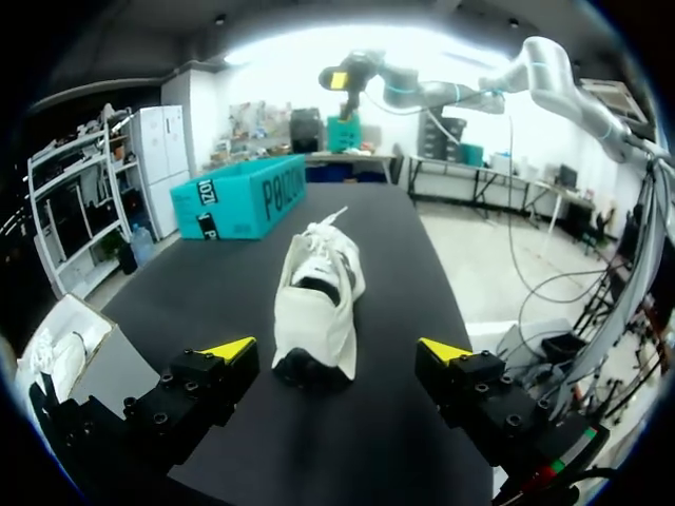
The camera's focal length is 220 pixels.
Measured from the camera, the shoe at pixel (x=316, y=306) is 16 cm away.
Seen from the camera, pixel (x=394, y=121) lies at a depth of 255 cm.
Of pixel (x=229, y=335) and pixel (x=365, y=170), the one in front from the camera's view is pixel (x=229, y=335).
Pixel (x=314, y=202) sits 74 cm from the camera.
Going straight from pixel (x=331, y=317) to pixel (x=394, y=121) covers 315 cm.
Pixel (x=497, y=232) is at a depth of 233 cm.
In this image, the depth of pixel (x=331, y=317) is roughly 17 cm.
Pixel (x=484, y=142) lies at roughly 230 cm from the camera.
